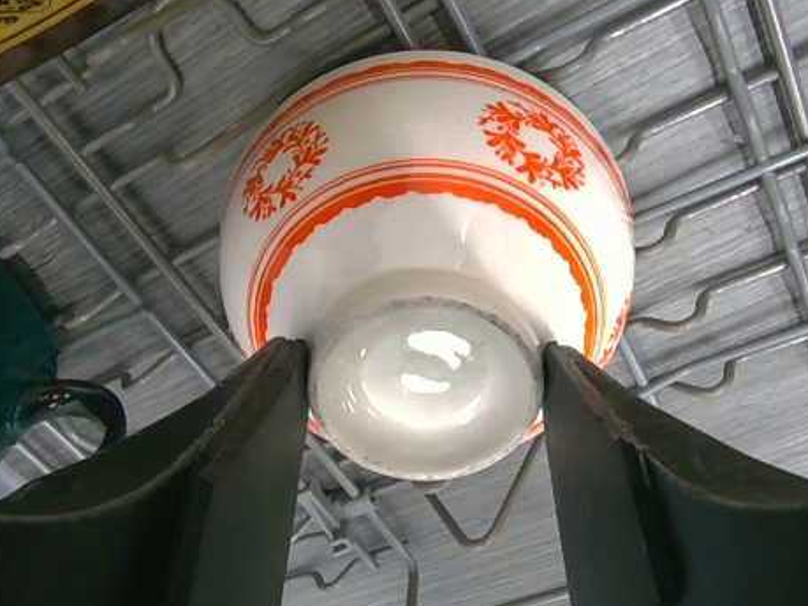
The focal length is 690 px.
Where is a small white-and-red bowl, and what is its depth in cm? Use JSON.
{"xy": [421, 194], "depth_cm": 13.8}
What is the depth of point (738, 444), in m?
0.090
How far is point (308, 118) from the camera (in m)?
0.154
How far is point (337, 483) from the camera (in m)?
0.264
